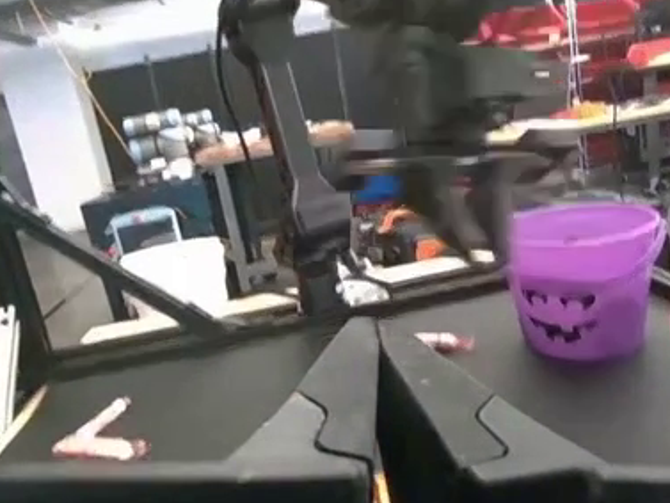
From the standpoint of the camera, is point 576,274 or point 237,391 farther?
point 237,391

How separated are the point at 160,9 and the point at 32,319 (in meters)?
4.403

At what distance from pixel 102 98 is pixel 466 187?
4.694 meters

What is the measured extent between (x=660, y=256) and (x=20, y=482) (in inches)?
32.46

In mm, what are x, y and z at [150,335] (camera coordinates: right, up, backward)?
(-240, -108, -740)

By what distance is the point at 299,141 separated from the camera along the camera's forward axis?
26.94 inches

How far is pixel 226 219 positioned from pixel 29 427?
221.5 cm

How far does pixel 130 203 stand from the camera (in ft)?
8.736

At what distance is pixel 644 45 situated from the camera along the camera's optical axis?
3.787 meters

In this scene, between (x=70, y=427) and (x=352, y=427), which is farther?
(x=70, y=427)

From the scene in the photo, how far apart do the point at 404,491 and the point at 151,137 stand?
9.110 feet

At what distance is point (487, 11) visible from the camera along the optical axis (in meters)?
0.380

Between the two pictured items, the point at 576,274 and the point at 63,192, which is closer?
the point at 576,274

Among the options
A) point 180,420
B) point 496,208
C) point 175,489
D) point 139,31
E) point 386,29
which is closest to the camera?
point 175,489

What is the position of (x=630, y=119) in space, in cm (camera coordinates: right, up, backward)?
(173.9, 77.7, -338.7)

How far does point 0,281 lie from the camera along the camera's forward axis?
66.6cm

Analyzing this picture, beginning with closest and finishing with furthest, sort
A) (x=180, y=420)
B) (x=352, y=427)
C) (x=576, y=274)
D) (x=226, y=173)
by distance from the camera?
1. (x=352, y=427)
2. (x=576, y=274)
3. (x=180, y=420)
4. (x=226, y=173)

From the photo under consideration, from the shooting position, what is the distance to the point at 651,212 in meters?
0.537

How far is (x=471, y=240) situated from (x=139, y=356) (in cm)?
47.6

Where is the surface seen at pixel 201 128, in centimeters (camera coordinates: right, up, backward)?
(-73.4, 67.6, -313.0)

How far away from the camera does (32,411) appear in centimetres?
63.3

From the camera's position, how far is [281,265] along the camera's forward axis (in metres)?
0.719

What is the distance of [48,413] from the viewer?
0.622 metres
